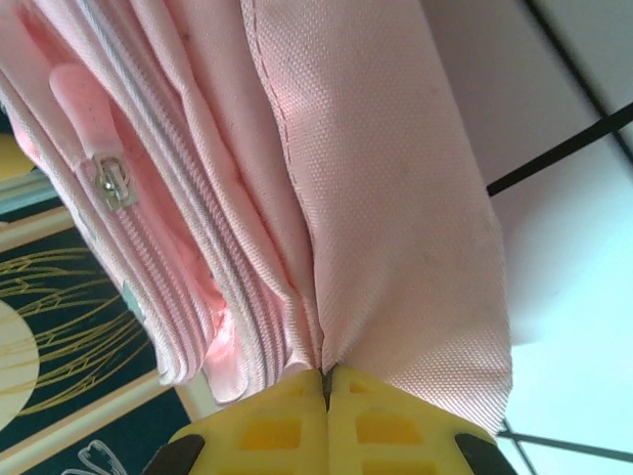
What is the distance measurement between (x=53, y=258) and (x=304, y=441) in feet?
2.678

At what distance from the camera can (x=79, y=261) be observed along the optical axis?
2.421ft

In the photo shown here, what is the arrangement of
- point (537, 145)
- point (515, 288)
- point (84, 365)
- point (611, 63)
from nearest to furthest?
point (611, 63) < point (537, 145) < point (515, 288) < point (84, 365)

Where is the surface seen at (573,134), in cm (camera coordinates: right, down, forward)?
(7.0, -2.8, 10.9)

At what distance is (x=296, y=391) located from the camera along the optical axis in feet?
0.254

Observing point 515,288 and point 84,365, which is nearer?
point 515,288

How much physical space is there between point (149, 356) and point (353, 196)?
2.428 ft

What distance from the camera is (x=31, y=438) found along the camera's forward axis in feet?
2.096

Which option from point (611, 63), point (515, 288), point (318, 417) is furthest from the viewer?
point (515, 288)

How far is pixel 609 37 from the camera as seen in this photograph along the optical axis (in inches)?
3.69

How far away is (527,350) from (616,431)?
3.6 cm

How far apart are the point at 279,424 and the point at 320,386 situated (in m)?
0.012

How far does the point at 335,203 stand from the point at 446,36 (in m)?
0.076

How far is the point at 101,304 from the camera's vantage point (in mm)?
728

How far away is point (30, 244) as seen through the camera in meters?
0.721

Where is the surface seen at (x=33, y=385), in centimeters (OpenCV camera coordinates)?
(-46.8, 24.4, 66.1)

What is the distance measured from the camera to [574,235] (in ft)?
0.391

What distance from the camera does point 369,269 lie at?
9.6cm

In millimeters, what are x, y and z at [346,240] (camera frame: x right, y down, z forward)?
(7, 1, 95)

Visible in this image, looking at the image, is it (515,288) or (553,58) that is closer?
(553,58)

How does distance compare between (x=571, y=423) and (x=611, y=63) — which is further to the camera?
(x=571, y=423)

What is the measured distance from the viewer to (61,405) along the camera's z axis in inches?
26.16

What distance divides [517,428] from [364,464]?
15.3 centimetres
